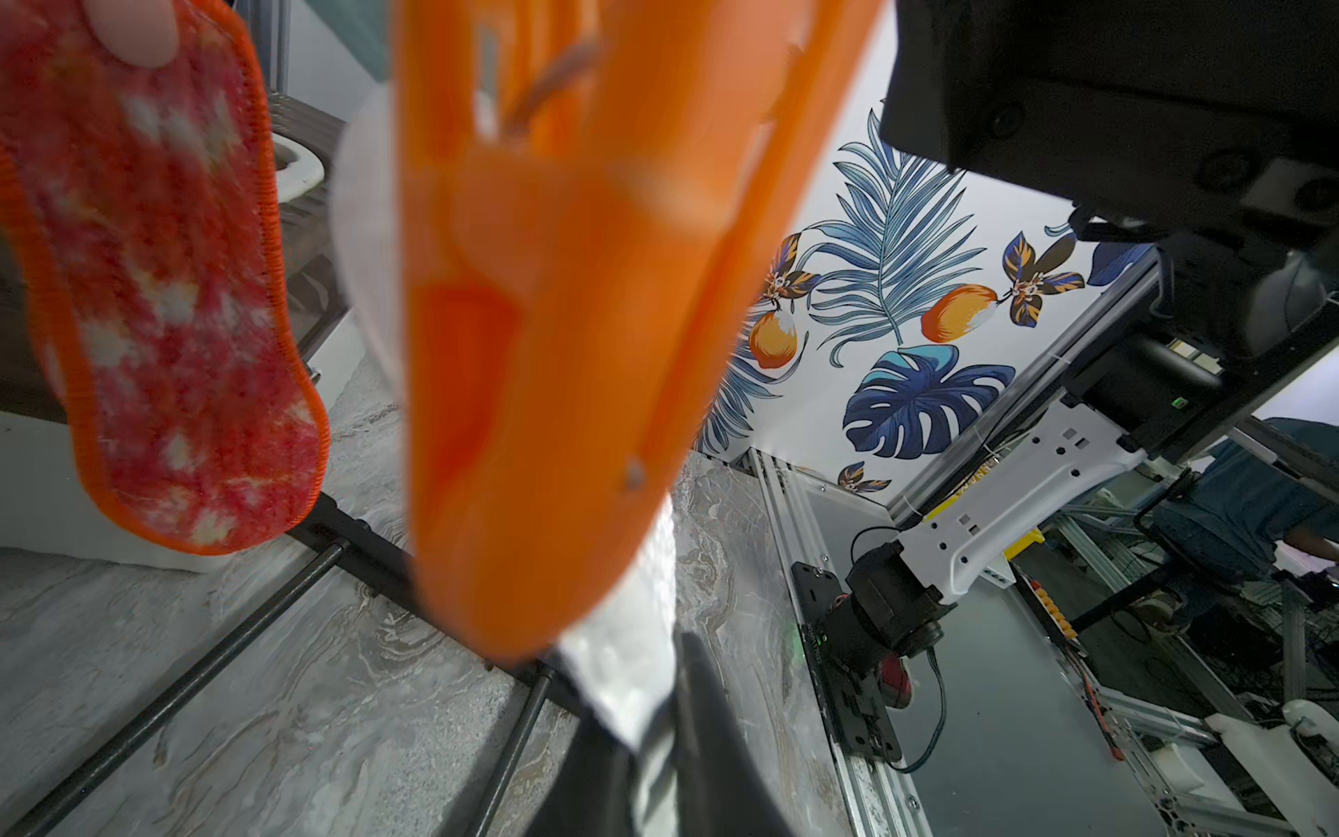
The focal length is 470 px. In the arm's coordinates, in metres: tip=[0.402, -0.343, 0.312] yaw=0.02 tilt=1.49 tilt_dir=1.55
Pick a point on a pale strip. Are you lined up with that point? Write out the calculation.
Pale strip: at (637, 681)
Spot straight below the gripper: below the picture
Error right in the picture ≈ -0.012 m
Error up in the picture ≈ -0.015 m, ignoring height (the point only appears above the landing spot because of the viewpoint)
Picture right, in the arm's axes = (cos(yaw), sin(yaw)) = (cos(0.02), sin(0.02)) = (1.000, 0.020)
Picture up, in the arm's axes = (-sin(yaw), cos(yaw)) = (-0.020, 1.000)
Move = error right × picture right + error up × picture up = -0.012 × (1.000, 0.020) + (-0.015) × (-0.020, 1.000) = (-0.012, -0.015) m
Goal = tip + move = (0.402, -0.343) + (-0.012, -0.015) = (0.390, -0.358) m
Length of the move = √((-0.012)² + (-0.015)²) = 0.019 m
Lined up (within 0.02 m)? 0.019 < 0.02, so yes
